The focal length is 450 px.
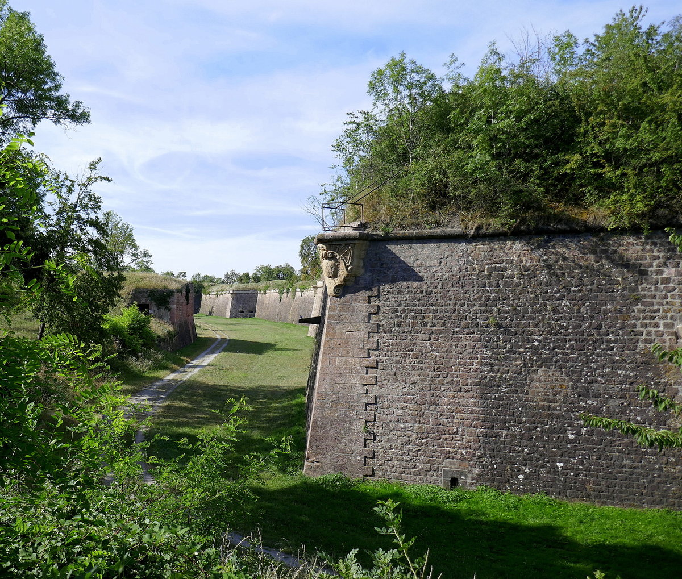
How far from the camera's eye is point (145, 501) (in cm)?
394

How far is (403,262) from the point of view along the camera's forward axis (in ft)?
30.4

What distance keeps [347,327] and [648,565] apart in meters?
5.98

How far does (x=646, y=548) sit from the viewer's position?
20.7 ft

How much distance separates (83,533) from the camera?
2752 millimetres

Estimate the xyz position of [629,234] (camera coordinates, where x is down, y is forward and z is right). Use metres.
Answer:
(-0.99, 8.09, 5.23)

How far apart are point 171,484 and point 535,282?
694 cm

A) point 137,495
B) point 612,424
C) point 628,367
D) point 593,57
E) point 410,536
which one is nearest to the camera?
point 137,495

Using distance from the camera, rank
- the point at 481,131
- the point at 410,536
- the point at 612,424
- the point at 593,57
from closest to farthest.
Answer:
the point at 612,424
the point at 410,536
the point at 481,131
the point at 593,57

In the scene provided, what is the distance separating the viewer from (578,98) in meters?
9.17

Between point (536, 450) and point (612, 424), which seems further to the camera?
point (536, 450)

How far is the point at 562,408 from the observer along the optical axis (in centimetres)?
804

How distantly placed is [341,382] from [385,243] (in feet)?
9.95

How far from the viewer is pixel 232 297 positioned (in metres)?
49.6

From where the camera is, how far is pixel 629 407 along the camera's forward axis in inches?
306

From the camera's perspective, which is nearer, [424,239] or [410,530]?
[410,530]

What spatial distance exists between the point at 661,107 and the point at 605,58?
3272 millimetres

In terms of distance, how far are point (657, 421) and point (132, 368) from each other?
54.1ft

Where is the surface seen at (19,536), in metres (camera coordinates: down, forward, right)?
(1.46, 2.64, -1.90)

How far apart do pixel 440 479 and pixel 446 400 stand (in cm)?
145

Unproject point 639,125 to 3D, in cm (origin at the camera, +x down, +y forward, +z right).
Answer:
(-306, 834, 556)

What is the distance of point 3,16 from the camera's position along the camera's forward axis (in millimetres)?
12500

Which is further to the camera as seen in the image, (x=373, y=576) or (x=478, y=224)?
(x=478, y=224)
